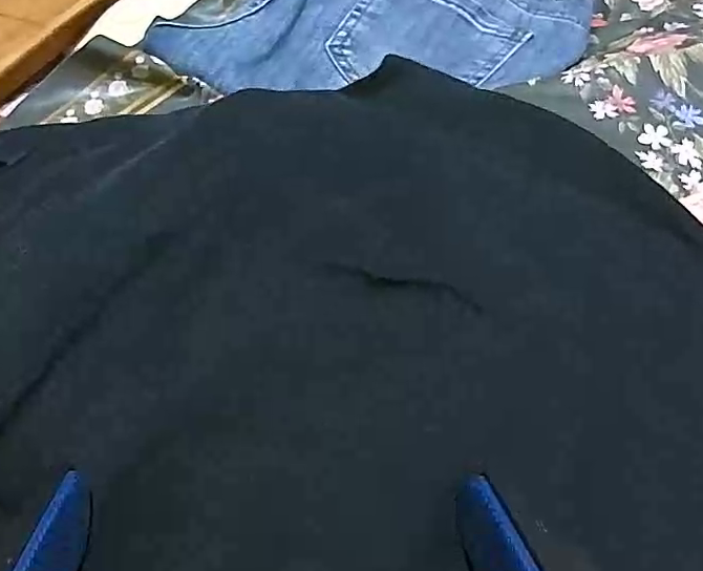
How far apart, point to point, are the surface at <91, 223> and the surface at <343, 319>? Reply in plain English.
Around 3.1 inches.

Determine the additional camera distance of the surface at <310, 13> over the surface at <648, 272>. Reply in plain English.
by 9.2 inches

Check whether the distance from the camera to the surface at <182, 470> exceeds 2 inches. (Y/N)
Y

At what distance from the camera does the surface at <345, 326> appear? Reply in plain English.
The surface at <345, 326> sits about 6.3 inches away.

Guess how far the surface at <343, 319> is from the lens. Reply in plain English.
I'd estimate 6.4 inches.

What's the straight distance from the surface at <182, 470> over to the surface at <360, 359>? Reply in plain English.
My estimate is 1.9 inches.

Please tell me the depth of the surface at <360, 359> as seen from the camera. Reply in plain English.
Approximately 6.1 inches.

